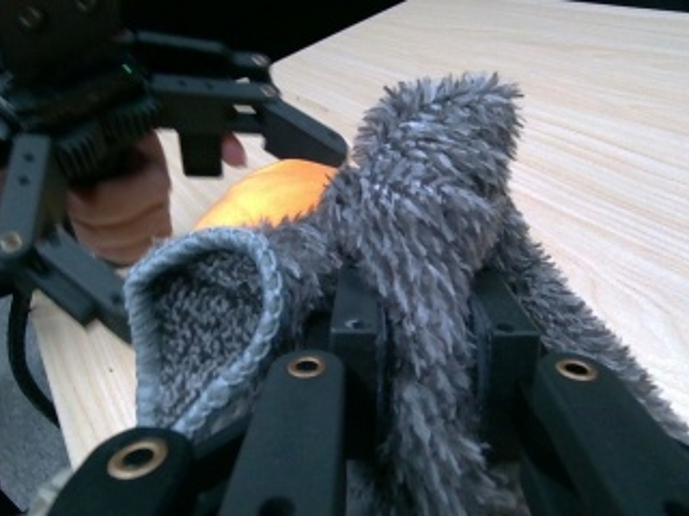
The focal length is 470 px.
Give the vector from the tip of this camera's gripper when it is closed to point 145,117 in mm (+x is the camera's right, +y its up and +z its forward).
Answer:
(-90, 60, 70)

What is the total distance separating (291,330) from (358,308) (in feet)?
0.05

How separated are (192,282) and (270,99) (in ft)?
0.41

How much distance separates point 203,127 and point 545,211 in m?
0.20

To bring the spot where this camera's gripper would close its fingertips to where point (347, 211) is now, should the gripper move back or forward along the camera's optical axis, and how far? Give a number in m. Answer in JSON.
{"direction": "back", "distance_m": 0.025}

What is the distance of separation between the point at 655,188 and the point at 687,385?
13.6 cm

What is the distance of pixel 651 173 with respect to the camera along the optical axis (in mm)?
281

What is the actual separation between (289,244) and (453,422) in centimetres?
4.3

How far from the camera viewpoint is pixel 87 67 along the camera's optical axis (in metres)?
0.18

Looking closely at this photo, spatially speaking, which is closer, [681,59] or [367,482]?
[367,482]

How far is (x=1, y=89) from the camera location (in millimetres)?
160

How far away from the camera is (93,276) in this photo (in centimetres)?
13.5

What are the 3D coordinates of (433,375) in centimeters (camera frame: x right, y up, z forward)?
(1.4, -1.9, 7.4)

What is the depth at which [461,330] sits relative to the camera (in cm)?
7.6

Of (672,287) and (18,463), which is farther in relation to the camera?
(18,463)

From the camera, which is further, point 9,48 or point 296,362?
point 9,48

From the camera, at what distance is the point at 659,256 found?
0.23 metres

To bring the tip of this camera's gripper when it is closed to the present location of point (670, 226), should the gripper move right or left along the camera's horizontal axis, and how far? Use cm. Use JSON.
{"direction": "right", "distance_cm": 16.5}

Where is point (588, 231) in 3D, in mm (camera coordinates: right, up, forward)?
(139, 15, 259)

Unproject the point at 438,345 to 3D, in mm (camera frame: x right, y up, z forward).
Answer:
(15, -14, 74)

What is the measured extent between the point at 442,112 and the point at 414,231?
1.02 inches

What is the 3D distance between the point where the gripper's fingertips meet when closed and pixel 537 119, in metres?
0.30

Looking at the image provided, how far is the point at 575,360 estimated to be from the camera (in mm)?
68

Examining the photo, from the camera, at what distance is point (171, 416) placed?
0.09 m

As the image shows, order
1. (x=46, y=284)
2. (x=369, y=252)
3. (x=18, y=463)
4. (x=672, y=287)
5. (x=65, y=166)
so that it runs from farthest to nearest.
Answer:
(x=18, y=463) > (x=672, y=287) > (x=65, y=166) > (x=46, y=284) > (x=369, y=252)

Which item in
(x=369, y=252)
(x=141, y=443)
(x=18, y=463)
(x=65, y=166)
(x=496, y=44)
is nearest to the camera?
(x=141, y=443)

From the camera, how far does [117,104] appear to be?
180 millimetres
